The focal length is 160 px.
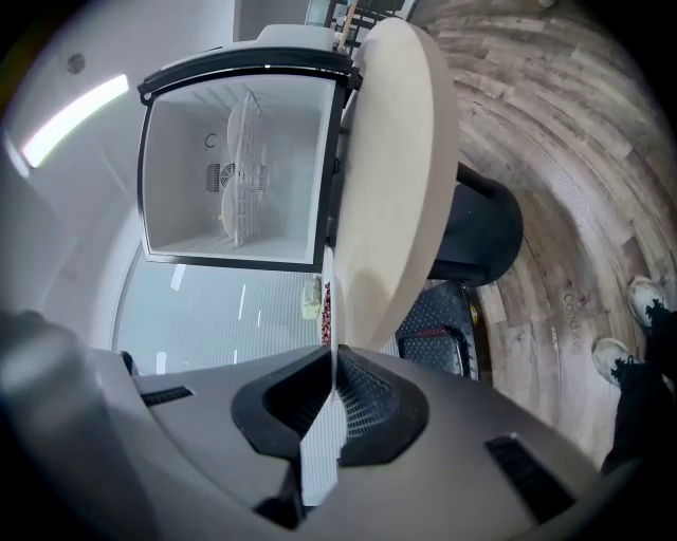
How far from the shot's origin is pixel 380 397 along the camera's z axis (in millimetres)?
63

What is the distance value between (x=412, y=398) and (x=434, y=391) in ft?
0.035

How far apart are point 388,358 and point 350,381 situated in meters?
0.028

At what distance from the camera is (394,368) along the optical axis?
74mm

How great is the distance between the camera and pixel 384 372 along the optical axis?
0.231ft

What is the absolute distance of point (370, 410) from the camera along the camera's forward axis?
0.225 ft

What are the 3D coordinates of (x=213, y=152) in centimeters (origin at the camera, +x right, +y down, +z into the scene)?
(-38.6, -36.1, 35.3)

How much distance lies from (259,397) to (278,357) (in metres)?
0.037

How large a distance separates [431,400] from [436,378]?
0.018 meters

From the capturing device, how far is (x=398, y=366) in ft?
0.248

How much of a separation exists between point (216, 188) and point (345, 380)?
1.939 ft

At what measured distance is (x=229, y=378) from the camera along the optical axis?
0.173ft

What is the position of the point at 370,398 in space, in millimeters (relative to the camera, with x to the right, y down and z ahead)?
(17, 69, 70)

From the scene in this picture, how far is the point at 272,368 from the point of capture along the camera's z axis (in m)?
0.068

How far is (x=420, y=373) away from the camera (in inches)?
2.59

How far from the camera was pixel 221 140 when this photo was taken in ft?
1.136

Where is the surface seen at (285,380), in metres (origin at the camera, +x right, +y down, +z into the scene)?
(-0.024, 0.050, 0.061)
